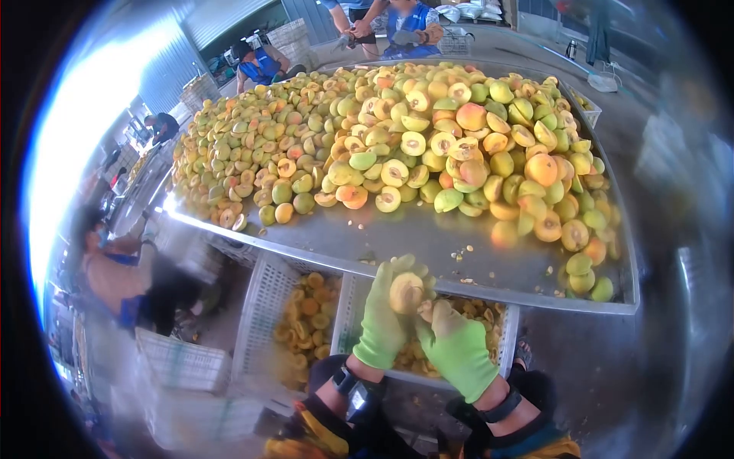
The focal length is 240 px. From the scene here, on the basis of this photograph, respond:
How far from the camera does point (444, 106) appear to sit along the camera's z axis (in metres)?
0.453

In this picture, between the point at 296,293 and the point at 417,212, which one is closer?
the point at 417,212

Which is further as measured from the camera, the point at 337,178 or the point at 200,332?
the point at 200,332

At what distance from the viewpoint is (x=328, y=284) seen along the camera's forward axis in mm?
832

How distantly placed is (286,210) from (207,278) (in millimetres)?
762

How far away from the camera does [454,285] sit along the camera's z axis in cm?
39.6

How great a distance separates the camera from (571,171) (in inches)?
16.51

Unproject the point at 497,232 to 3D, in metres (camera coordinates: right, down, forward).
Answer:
(0.229, -0.011, 0.460)

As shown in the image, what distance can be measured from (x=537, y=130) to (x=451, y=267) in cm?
37.1

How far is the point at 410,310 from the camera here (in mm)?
311

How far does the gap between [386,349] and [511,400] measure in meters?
0.185

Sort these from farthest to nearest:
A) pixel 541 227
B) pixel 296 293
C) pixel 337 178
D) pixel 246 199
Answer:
pixel 296 293 → pixel 246 199 → pixel 337 178 → pixel 541 227

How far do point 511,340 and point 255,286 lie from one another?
0.769 m

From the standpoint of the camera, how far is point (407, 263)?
327mm

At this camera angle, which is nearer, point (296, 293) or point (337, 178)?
point (337, 178)

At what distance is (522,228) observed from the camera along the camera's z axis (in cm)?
42.6

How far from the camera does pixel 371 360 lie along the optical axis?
276 millimetres

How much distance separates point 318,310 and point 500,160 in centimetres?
72.7

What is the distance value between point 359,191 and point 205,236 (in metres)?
0.850

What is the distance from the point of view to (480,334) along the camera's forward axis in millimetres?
273

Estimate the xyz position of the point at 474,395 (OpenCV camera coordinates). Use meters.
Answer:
(0.107, 0.198, 0.230)

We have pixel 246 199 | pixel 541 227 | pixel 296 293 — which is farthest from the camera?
pixel 296 293

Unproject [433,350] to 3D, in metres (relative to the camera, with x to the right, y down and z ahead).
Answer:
(0.054, 0.140, 0.265)
